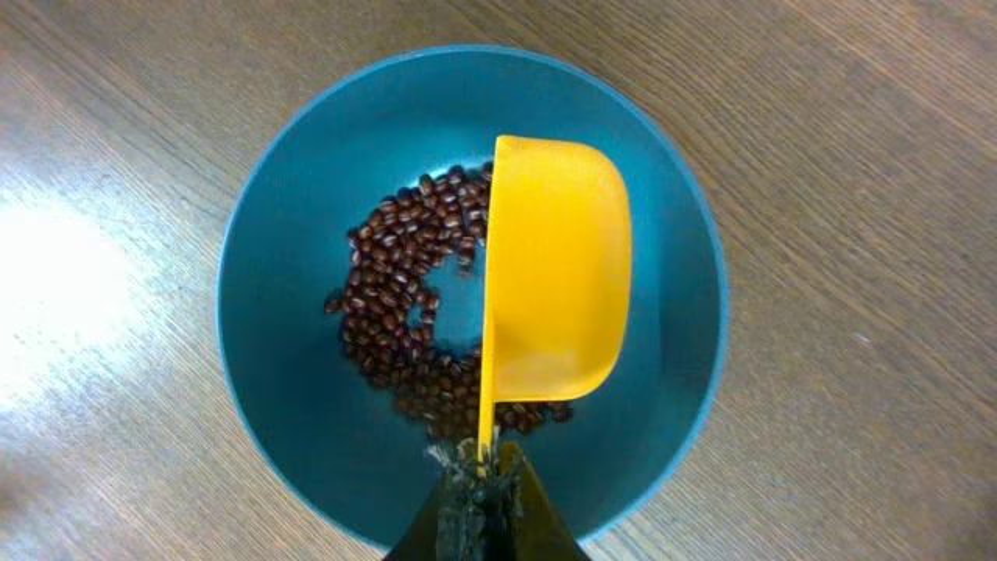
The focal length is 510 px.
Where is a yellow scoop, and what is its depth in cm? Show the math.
Pixel: (558, 209)
Edges: (552, 399), (563, 142)
Span in the image = √((563 − 552)² + (399 − 142)²) = 257 px
True span ≈ 5.6 cm
Distance from the camera = focal length × true span ÷ span in the image = 510 × 5.6 ÷ 257 = 11.1 cm
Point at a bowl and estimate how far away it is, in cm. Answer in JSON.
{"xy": [410, 119], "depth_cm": 19.2}
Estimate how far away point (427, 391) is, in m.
0.22
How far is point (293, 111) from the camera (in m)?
0.28
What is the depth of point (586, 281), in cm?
10.4
